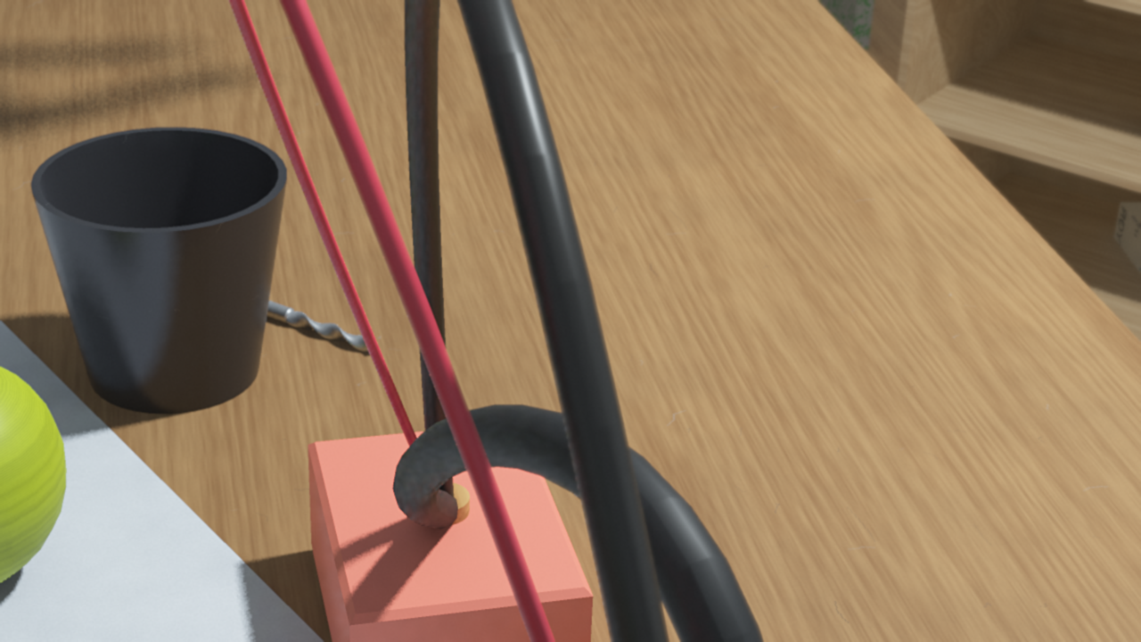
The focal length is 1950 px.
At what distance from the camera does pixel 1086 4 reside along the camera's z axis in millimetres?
1941

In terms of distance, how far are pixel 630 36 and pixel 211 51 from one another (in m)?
0.218

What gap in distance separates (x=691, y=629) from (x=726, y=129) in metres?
0.671

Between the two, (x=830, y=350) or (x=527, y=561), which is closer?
(x=527, y=561)

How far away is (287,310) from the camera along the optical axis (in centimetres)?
74.3

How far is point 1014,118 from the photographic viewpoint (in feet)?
5.879

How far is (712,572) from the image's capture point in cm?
27.4

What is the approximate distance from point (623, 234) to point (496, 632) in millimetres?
317

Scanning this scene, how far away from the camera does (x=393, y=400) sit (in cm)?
52.7

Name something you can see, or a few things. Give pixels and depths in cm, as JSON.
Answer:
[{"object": "cup", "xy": [168, 283], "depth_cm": 65.2}]

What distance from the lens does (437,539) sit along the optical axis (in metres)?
0.555

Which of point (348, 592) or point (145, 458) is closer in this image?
point (348, 592)

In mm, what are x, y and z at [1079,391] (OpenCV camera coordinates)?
(188, 26, 723)

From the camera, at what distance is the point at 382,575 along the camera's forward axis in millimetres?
539

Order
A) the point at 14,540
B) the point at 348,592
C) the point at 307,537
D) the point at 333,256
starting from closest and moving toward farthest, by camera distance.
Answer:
the point at 333,256, the point at 348,592, the point at 14,540, the point at 307,537

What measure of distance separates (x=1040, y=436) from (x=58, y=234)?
1.142 feet

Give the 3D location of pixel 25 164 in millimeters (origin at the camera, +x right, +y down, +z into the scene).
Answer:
(-242, -69, 865)

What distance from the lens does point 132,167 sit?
0.711 m
